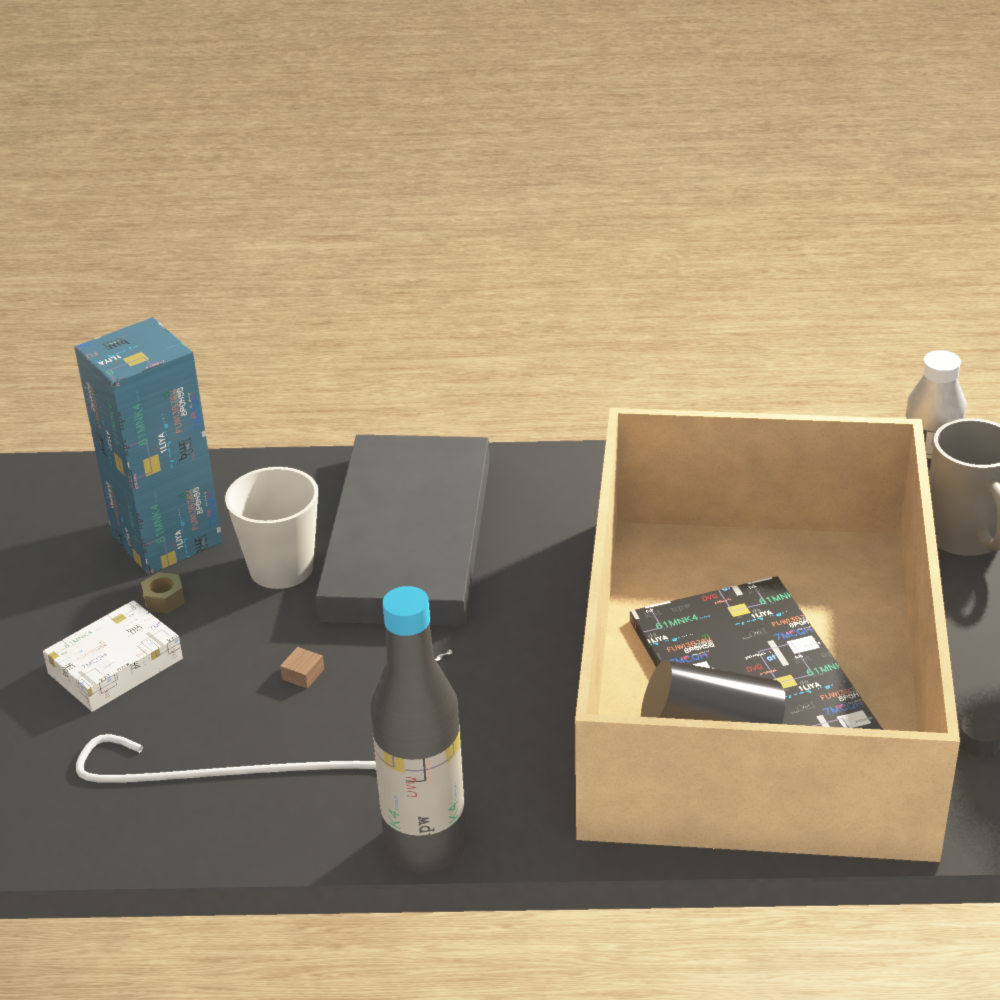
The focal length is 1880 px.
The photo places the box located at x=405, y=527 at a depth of 1.6 meters.
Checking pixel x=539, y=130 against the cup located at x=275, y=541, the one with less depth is the cup located at x=275, y=541.
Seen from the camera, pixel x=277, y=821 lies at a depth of 1.4 meters.
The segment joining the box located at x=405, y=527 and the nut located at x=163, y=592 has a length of 0.2 meters.
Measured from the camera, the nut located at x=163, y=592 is 1.6 meters away.
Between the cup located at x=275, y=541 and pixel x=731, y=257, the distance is 2.0 meters.
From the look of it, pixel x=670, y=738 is 1.3 meters from the camera.
